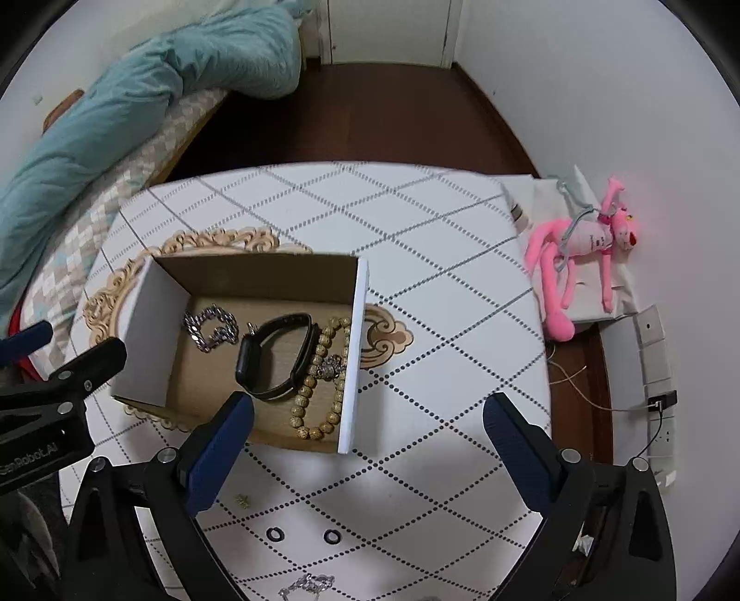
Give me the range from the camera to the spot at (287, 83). I'd say 0.860 meters.
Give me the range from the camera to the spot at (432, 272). I'd say 0.254 meters.
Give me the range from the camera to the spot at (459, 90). I'd say 1.266 meters.
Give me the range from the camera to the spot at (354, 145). I'd say 0.991 meters.
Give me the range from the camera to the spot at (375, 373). I'd say 0.220 meters.
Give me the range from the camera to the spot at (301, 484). I'd say 0.185 meters.
